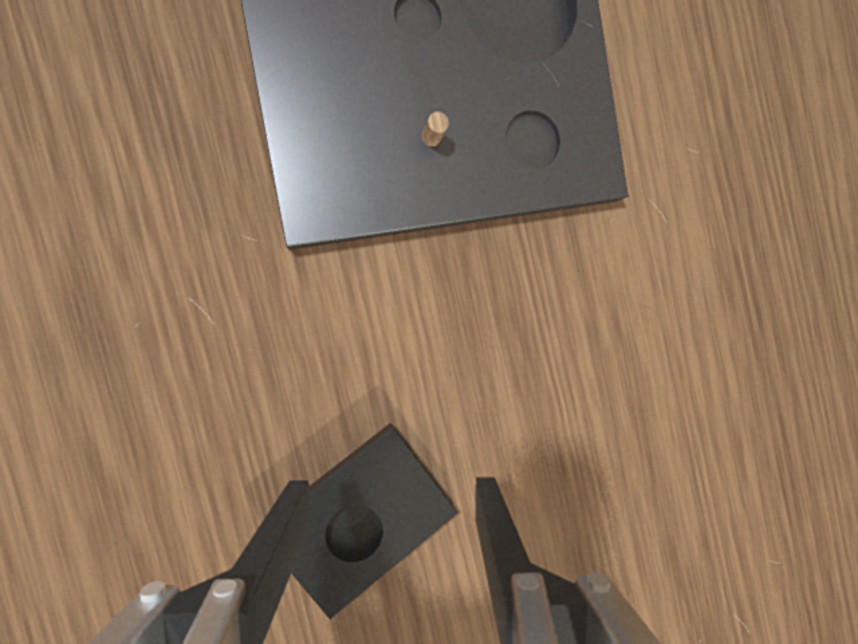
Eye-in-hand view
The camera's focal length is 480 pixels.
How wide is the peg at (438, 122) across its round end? roughly 0.008 meters
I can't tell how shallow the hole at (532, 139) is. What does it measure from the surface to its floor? roughly 0.003 meters
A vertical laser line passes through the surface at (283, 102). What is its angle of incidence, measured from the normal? roughly 0°
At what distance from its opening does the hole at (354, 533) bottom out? roughly 0.007 meters
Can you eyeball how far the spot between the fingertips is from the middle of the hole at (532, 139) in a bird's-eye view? roughly 0.153 meters
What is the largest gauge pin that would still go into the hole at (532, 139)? roughly 0.026 meters
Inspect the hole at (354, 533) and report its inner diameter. roughly 0.024 meters
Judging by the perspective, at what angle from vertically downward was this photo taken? roughly 10°
